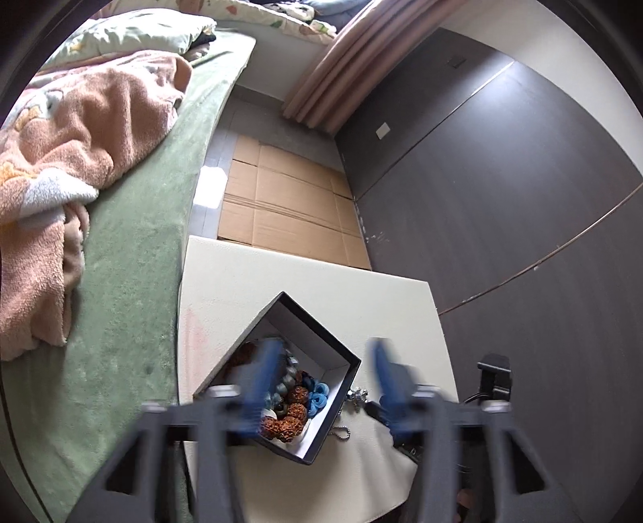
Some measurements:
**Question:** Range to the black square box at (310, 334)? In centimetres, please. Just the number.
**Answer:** 23.8

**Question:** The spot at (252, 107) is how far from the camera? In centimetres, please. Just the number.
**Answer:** 125.1

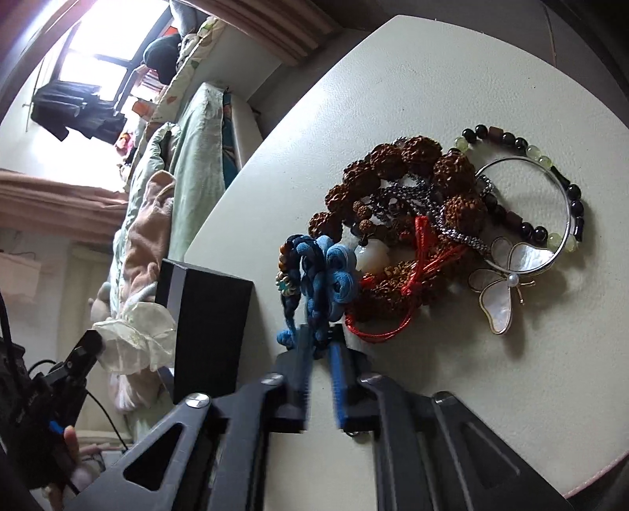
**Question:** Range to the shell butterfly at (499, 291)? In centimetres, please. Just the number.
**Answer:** 7.6

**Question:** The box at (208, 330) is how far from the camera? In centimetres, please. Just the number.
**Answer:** 16.9

